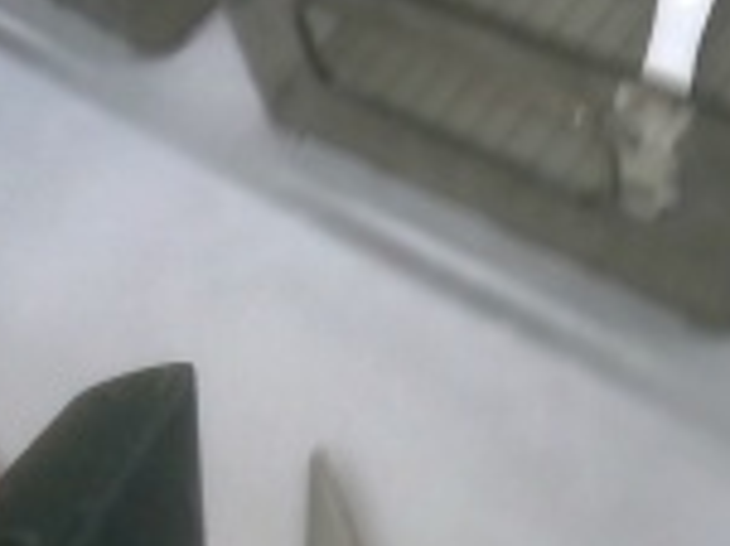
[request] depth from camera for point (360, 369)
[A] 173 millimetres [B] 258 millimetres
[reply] B
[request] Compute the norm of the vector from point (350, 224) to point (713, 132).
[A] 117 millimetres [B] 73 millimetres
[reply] A
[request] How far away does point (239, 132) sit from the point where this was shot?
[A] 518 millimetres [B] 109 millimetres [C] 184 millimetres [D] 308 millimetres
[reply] D
